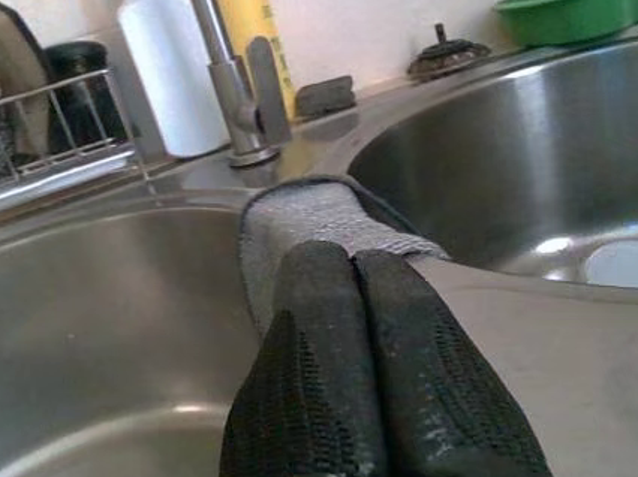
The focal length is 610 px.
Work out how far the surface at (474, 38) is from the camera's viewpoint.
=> around 58.7 centimetres
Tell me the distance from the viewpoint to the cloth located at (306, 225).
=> around 29.0 centimetres
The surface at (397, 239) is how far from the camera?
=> around 23.6 centimetres
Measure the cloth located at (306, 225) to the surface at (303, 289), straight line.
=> around 21.2 centimetres
